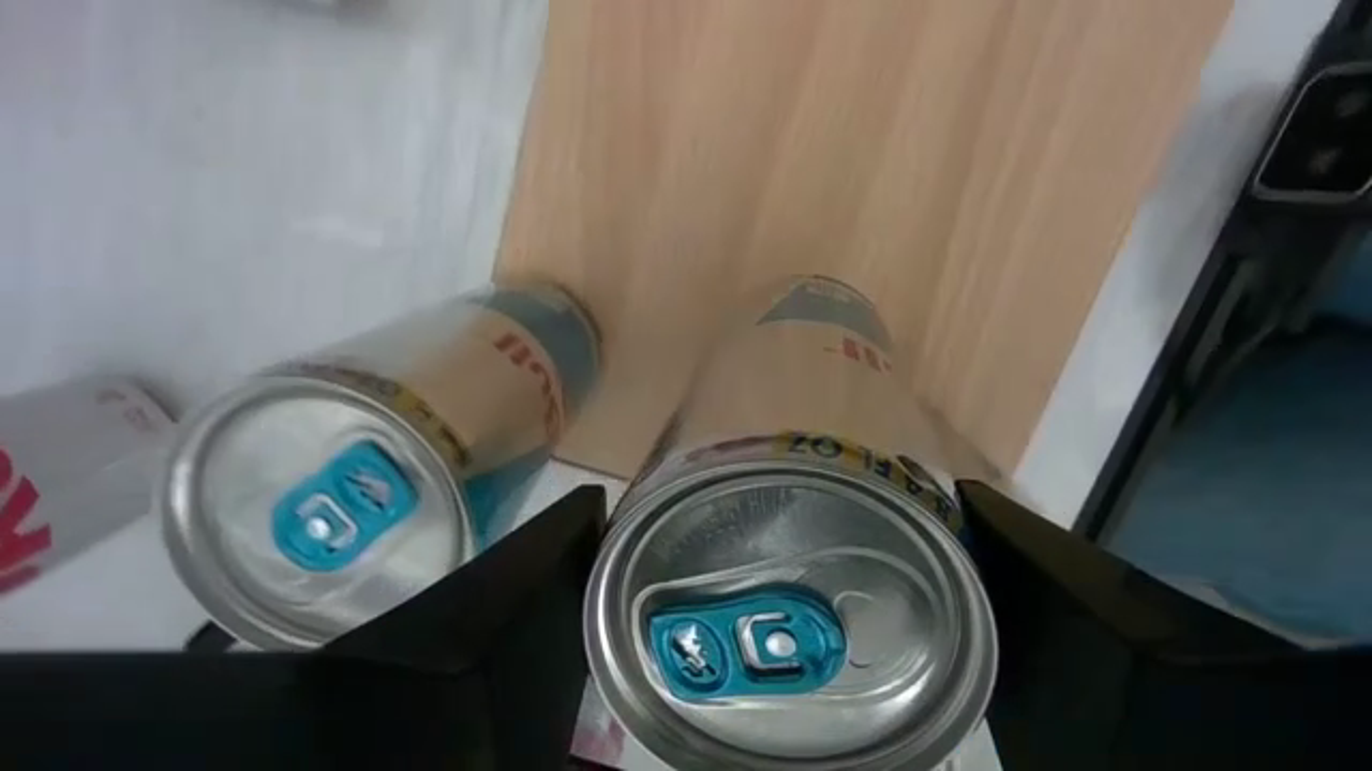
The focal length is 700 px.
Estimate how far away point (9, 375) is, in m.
0.300
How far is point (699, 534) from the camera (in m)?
0.090
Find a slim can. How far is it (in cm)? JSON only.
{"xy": [794, 628], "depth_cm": 8.8}
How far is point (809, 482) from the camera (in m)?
0.086
